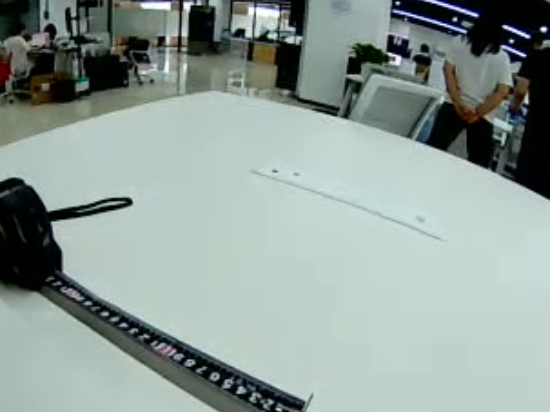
(1) what is distance of the point at 385,305 to the camera
Answer in centimetres.
Solution: around 34.6 centimetres
(2) Let me check the distance from the point at 385,305 to the point at 322,82. Answer in centimetres.
Solution: around 530.8 centimetres
(3) the camera and the point at 411,331 less than 22 centimetres apart?
Solution: no
(4) How much is the distance from the point at 411,331 to the point at 155,196 in centimetres?
Solution: around 33.4 centimetres
(5) Checking: how far is the point at 155,196 from my camera right now in centimetres?
Solution: around 46.5 centimetres
